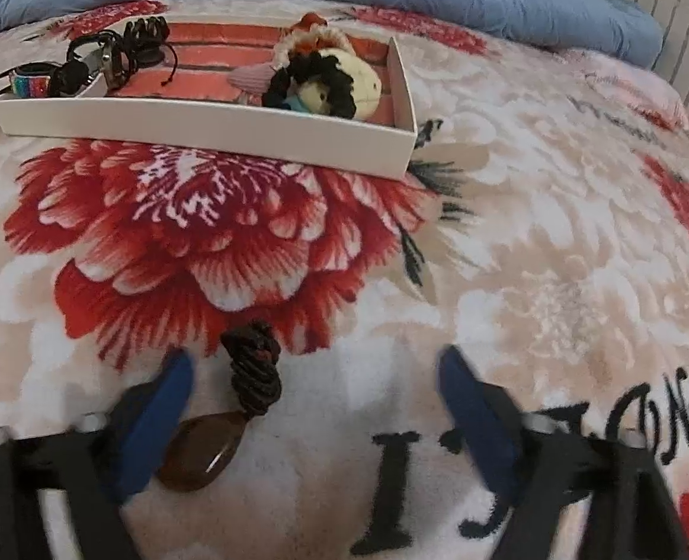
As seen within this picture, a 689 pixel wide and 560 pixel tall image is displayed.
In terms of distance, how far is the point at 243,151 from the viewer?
204 mm

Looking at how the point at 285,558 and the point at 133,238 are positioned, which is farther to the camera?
the point at 133,238

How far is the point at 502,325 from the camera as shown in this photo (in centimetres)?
16.5

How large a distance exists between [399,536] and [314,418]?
0.054 metres

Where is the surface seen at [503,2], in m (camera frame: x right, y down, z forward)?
(0.360, -0.576, 0.556)

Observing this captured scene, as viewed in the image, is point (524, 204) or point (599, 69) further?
point (599, 69)

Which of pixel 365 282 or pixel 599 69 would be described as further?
pixel 599 69

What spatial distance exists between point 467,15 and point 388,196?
666 mm

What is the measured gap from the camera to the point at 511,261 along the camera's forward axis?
0.630 ft

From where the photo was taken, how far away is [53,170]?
0.171 metres

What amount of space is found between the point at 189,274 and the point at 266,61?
0.260 metres

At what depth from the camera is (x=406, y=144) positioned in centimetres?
19.5

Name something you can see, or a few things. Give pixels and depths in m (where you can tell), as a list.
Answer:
- dark knotted cord (253, 369)
- brown teardrop pendant (203, 453): 0.104 m

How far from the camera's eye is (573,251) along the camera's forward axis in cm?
20.3

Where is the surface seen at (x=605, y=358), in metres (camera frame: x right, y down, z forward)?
(0.139, 0.044, 0.154)

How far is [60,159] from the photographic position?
0.177m

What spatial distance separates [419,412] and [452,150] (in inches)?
7.82

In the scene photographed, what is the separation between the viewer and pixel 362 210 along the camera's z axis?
0.653 ft
